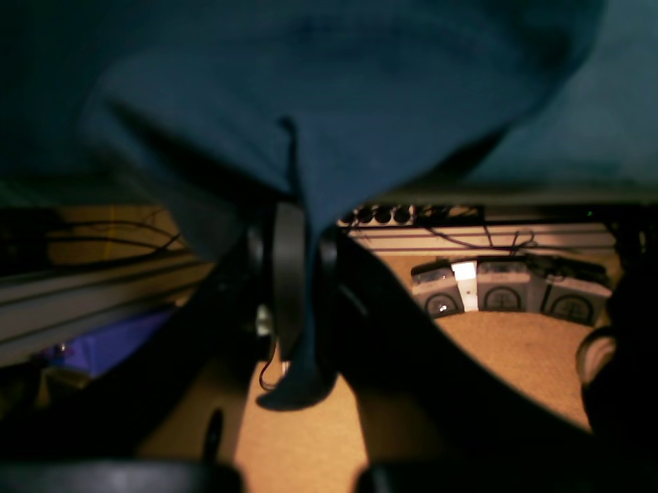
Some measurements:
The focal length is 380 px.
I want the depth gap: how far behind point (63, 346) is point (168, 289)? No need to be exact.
Approximately 12 cm
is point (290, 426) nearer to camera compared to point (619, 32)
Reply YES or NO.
NO
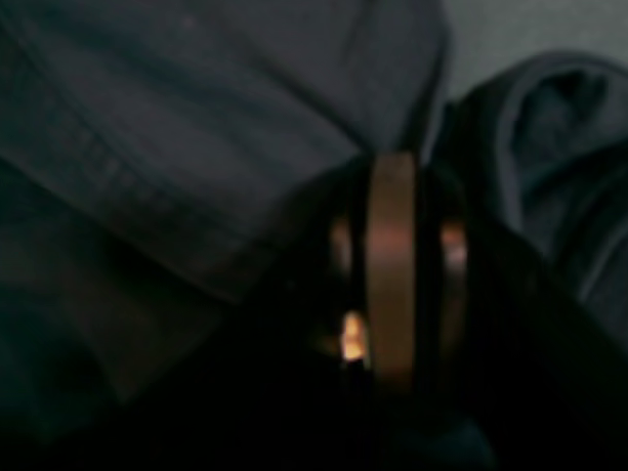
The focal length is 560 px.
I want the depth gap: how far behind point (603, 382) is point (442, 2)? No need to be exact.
Approximately 5 cm
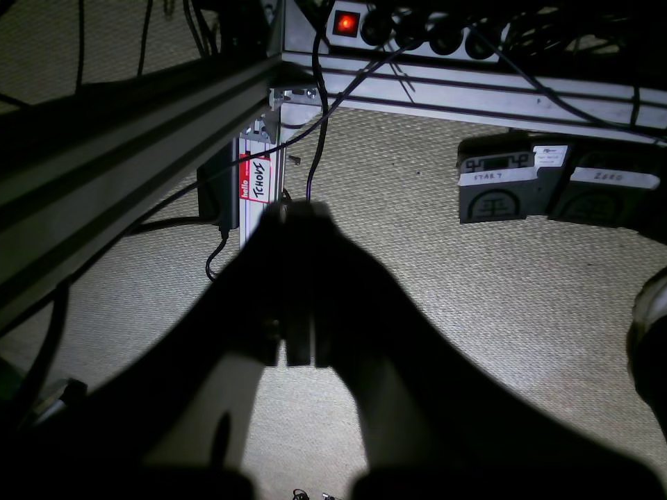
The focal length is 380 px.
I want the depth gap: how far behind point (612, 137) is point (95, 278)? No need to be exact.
Approximately 37 cm
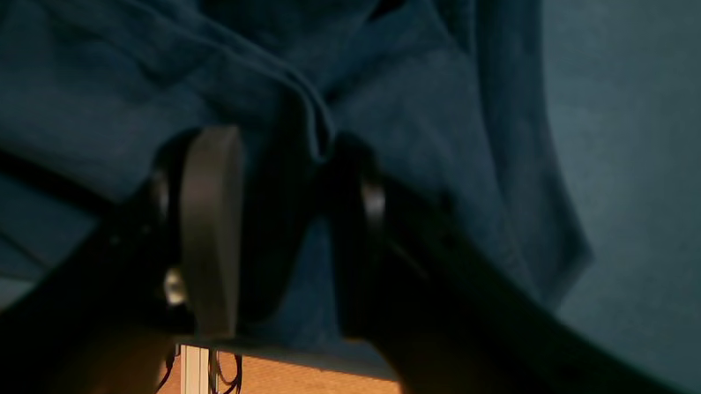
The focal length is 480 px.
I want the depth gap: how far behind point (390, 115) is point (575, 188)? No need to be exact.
Approximately 3 cm
